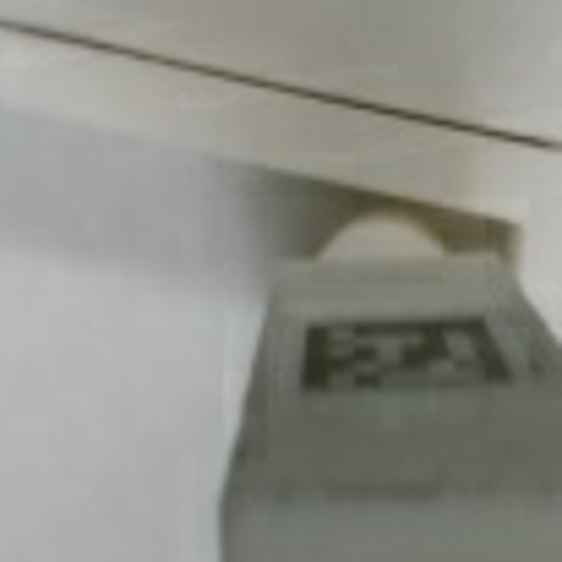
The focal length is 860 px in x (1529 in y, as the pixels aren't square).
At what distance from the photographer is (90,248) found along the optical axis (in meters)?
0.159

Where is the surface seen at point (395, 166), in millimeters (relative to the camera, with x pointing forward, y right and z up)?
(124, 17, 9)

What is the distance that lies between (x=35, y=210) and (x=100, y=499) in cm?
3.1

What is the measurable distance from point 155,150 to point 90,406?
29 millimetres

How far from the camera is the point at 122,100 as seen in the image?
13.0 cm

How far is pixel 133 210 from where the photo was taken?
15.8 cm

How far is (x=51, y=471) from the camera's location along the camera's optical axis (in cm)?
16.3

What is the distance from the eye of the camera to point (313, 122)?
12.6cm

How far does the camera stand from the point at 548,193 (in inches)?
4.77

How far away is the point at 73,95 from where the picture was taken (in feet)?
0.430

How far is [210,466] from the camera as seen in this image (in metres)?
0.158

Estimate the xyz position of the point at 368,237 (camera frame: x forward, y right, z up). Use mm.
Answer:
(129, 13, 4)

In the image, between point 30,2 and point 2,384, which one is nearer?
point 30,2

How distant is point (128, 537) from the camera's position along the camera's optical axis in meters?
0.161

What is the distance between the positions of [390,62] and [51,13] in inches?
1.94

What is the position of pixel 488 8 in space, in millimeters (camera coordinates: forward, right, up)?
(121, 29, 22)

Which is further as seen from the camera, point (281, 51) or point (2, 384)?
point (2, 384)

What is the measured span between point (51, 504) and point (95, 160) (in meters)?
0.037
